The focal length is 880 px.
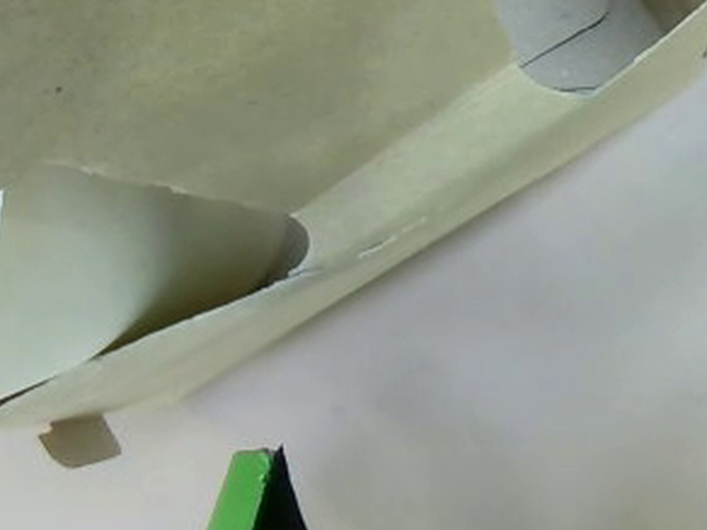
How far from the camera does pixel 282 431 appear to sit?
256 mm

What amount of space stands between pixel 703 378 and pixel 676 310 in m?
0.020

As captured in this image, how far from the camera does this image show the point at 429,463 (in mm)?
242

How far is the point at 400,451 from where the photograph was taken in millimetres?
245

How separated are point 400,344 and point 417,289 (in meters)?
0.016

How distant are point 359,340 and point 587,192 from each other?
0.076 m

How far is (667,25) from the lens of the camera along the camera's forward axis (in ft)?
0.709

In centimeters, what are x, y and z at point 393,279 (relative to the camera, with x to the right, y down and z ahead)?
(1.1, 0.4, 24.6)

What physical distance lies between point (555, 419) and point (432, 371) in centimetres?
3.7

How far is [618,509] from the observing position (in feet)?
0.741

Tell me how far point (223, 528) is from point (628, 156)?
0.158 m

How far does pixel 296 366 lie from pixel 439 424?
0.148 feet

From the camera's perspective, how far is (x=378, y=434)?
9.72 inches

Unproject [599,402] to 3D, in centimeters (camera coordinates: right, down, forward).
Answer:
(6.6, 3.8, 22.9)

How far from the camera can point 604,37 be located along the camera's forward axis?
0.230 m

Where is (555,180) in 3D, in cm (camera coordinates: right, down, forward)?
(5.5, -2.3, 23.3)

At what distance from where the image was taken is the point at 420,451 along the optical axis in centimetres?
24.3

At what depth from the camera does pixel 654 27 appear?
0.224 m
